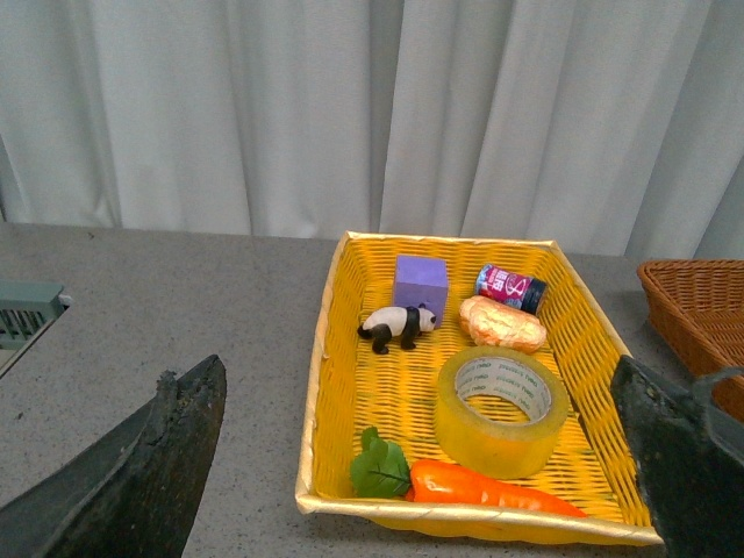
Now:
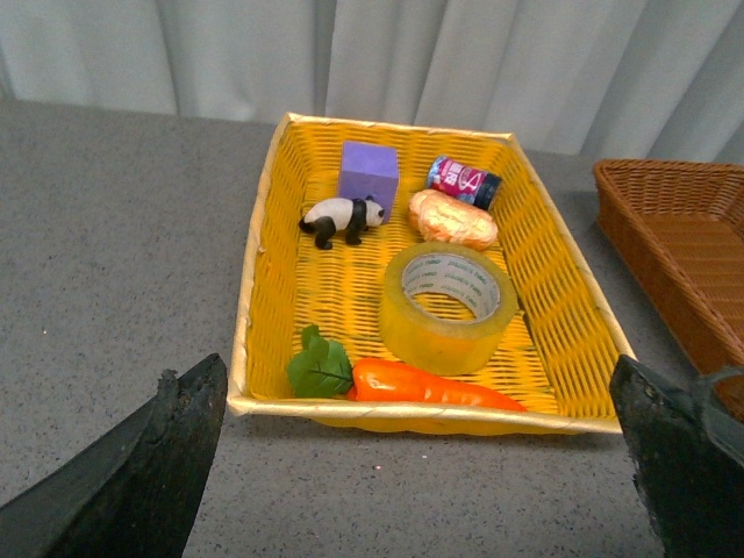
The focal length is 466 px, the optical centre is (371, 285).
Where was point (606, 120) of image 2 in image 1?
[647, 223]
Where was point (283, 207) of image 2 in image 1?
[343, 316]
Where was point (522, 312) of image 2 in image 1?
[577, 414]
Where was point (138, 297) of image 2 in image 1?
hidden
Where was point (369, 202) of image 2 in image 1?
[421, 310]
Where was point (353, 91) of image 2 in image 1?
[405, 209]
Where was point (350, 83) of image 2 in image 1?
[402, 202]
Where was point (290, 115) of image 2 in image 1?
[349, 233]
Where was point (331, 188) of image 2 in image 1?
[387, 296]
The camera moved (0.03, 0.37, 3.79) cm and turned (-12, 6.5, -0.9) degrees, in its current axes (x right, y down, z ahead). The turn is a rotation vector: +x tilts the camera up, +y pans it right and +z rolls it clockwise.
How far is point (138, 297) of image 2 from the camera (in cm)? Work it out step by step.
In image 1: hidden, so can't triangulate
Depth by eye: about 40.5 cm
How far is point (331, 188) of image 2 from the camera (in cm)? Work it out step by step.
In image 1: (387, 296)
Lens distortion: small
With the camera's turn undone = (387, 296) rotated by (12, -6.5, 0.9) degrees = (334, 197)
Parallax in y = 197 - 188 = 9 px, too small to triangulate
Depth by eye: about 55.0 cm
